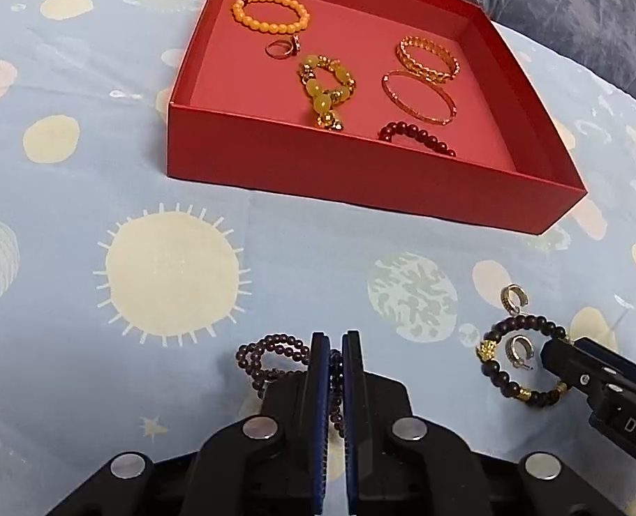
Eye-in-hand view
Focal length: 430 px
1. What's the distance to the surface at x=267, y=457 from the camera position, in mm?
76
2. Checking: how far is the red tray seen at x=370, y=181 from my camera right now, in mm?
214
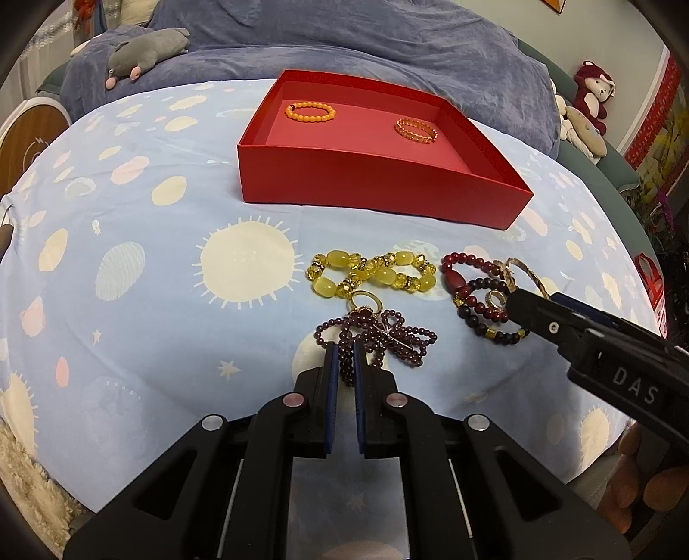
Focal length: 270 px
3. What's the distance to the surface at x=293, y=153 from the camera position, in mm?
151
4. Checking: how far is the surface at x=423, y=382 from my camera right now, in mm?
134
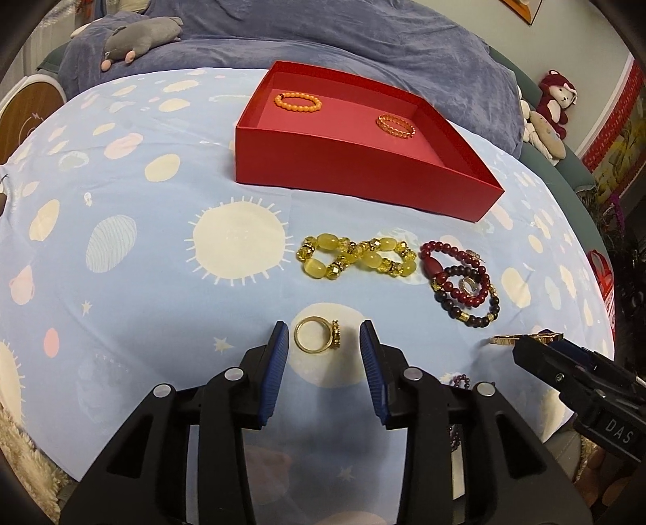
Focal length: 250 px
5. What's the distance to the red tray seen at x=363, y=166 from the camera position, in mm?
170
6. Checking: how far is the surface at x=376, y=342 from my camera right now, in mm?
99
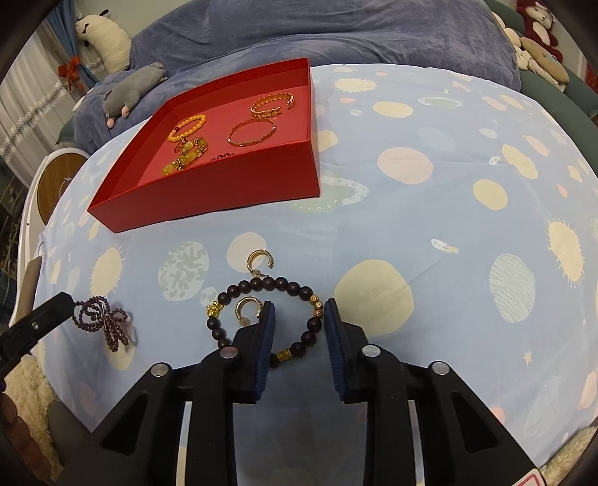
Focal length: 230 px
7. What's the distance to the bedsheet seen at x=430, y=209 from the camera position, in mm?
144
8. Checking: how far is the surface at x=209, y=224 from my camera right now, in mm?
177
